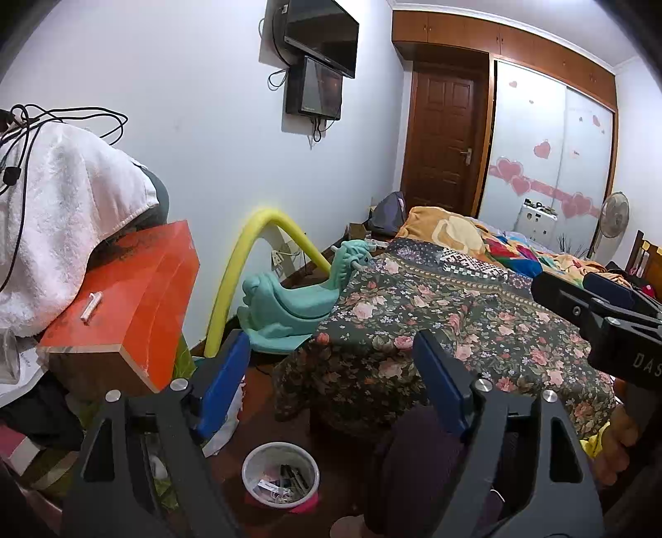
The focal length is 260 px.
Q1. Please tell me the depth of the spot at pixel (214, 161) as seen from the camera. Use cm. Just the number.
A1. 77.0

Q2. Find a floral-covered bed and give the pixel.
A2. (455, 323)

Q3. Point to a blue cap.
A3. No blue cap in this image

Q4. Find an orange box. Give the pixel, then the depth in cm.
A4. (123, 298), 19.6 centimeters

